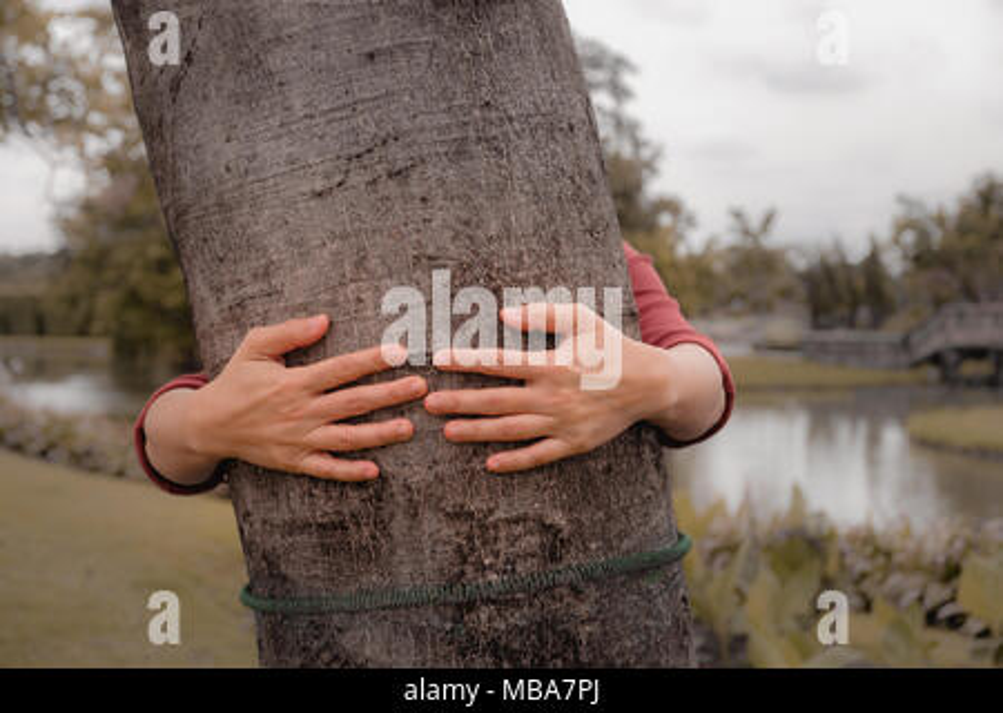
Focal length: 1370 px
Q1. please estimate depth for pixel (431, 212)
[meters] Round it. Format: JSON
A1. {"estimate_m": 0.99}

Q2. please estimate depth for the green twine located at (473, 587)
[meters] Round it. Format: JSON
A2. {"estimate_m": 0.98}

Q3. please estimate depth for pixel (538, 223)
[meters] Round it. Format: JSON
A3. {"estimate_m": 1.01}

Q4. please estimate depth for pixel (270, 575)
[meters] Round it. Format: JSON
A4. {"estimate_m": 1.05}

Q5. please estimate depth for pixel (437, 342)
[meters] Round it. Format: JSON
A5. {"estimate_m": 0.99}

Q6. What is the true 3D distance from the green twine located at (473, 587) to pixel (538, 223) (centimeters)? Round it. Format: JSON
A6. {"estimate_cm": 27}

